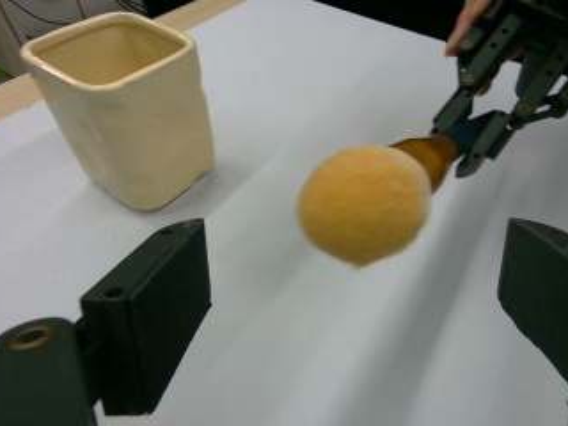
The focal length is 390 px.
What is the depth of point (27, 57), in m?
0.22
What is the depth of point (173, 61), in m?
0.23
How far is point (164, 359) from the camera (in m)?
0.07
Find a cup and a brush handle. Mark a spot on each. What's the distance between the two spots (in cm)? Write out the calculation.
Cup: at (112, 66), depth ≈ 28.0 cm
Brush handle: at (433, 149), depth ≈ 17.3 cm
Gap in the image plane ≈ 21.9 cm
Depth gap = 28.0 − 17.3 = 10.7 cm
Straight-line distance = √(gap in the image plane² + depth gap²) = √(21.9² + 10.7²) = 24.4 cm
